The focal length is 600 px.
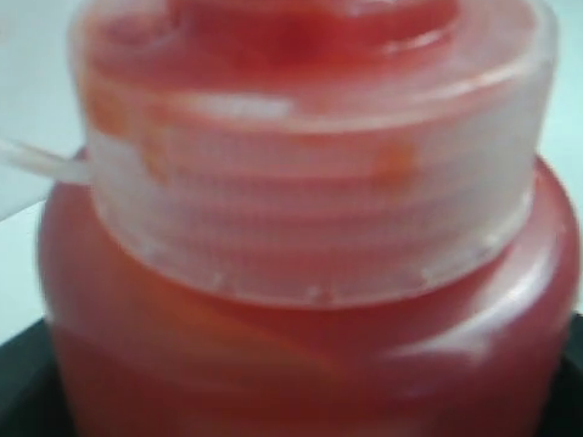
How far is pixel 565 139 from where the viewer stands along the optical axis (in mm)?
366

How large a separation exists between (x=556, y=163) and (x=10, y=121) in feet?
0.95

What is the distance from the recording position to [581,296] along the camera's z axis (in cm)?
26.8

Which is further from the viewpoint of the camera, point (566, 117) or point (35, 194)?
point (566, 117)

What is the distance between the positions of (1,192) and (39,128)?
0.04 m

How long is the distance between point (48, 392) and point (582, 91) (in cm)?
42.0

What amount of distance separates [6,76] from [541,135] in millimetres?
298

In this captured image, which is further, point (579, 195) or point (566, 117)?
point (566, 117)

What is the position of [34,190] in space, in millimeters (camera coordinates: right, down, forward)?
(-127, -14, 299)

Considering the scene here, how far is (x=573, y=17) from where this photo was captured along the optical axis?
20.42 inches

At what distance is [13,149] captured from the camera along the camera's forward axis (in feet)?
0.87

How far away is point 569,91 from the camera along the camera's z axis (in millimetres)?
413

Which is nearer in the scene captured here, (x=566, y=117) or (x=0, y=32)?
(x=0, y=32)

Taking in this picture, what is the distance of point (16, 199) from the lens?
0.29 metres

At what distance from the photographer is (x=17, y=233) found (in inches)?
11.35

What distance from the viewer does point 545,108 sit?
39.3 centimetres

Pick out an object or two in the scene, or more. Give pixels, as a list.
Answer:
- bottle (312, 302)

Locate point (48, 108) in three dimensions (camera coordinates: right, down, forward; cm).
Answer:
(-11.3, -5.1, 27.8)
